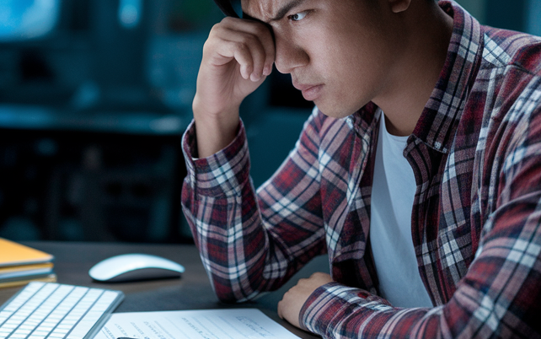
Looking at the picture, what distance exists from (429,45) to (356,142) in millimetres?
182

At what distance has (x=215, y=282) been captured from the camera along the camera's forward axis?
110cm

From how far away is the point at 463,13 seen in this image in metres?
1.09

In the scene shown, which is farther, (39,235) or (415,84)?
(39,235)

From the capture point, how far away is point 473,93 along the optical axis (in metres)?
1.01

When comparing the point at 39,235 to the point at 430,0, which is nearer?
the point at 430,0

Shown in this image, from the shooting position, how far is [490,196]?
933mm

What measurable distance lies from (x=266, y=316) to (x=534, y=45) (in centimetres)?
50

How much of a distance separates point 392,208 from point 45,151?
2.71 meters

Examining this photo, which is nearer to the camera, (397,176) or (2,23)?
(397,176)

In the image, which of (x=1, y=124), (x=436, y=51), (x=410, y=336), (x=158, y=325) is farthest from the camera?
(x=1, y=124)

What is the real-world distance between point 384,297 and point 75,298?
1.53 ft

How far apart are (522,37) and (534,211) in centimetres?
35

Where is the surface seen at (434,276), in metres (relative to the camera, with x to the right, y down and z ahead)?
(0.22, 0.14, 1.05)

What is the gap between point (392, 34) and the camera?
1056 mm

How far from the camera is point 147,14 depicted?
6.91 meters

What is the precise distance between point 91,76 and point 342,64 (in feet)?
20.9

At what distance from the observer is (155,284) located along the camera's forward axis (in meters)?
1.17

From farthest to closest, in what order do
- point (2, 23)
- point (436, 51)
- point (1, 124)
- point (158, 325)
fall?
point (2, 23), point (1, 124), point (436, 51), point (158, 325)

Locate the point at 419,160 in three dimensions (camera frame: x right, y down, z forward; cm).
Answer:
(20, -1, 104)

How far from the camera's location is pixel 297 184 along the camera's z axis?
4.20ft

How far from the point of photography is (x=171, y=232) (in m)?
3.39

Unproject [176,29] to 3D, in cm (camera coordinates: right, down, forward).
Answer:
(-92, -136, 716)
